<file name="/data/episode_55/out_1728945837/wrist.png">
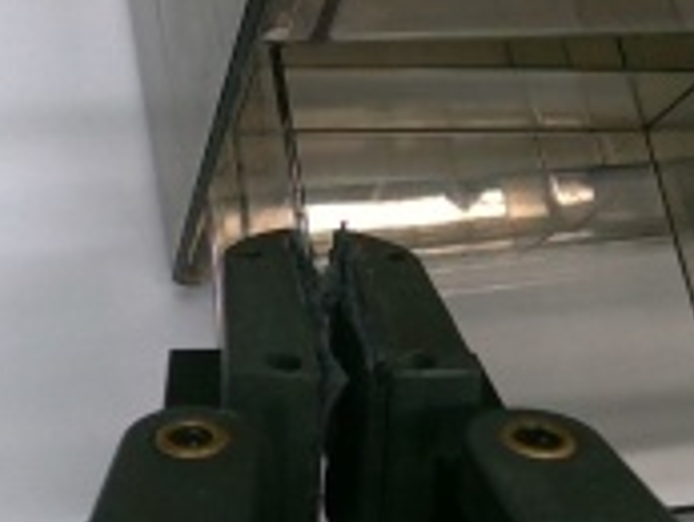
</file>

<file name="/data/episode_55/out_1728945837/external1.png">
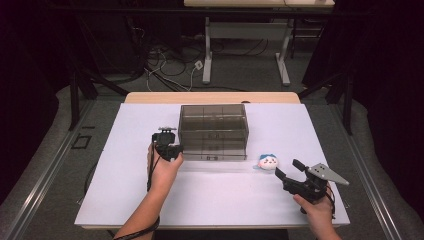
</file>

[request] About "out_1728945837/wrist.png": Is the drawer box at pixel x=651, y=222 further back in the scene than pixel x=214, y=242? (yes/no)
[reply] Yes.
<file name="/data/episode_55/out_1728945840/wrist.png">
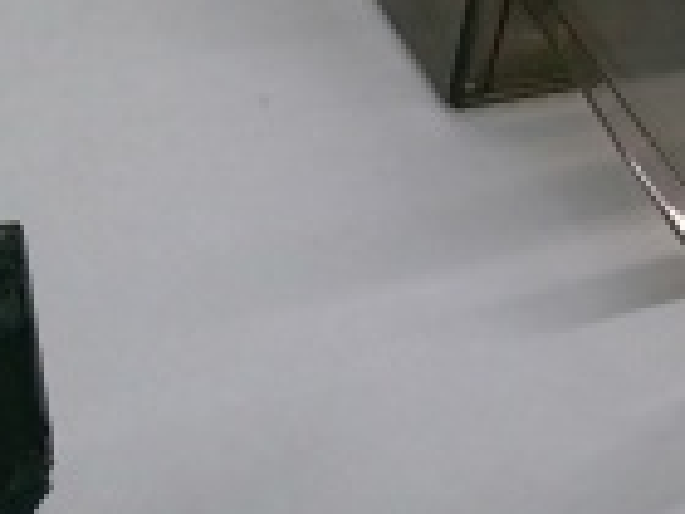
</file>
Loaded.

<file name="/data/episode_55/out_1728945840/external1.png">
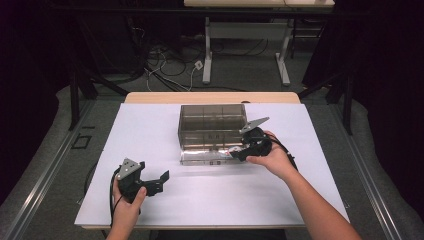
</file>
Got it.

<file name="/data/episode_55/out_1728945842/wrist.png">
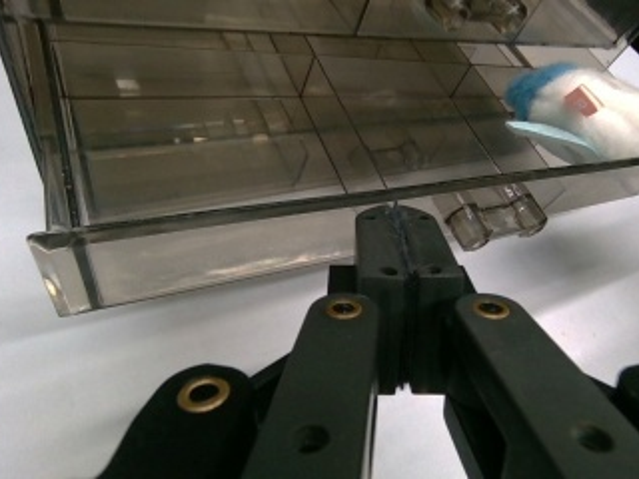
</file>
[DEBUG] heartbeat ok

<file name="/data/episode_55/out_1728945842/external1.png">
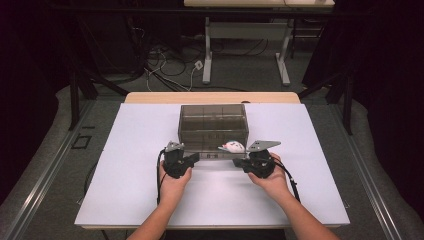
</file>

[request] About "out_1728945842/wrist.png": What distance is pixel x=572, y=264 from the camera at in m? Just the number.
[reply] 0.209
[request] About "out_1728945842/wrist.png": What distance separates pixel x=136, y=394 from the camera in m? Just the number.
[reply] 0.122
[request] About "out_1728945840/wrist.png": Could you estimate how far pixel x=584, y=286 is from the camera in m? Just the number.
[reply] 0.201
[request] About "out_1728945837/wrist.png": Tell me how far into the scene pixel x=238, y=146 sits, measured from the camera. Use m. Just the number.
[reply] 0.110
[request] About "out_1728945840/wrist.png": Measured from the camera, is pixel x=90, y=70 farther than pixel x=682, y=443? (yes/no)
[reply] Yes.
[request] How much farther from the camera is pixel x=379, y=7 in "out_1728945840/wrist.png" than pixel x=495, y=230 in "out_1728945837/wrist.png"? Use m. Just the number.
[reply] 0.077
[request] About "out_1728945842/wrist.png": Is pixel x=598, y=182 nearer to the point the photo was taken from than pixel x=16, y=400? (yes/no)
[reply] No.
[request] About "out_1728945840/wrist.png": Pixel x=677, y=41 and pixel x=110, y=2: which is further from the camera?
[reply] pixel x=110, y=2
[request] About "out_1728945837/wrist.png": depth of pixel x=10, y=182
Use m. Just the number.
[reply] 0.161
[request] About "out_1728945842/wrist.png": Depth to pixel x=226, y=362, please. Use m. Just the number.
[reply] 0.133
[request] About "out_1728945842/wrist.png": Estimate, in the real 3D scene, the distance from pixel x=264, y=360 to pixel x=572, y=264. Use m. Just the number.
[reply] 0.164
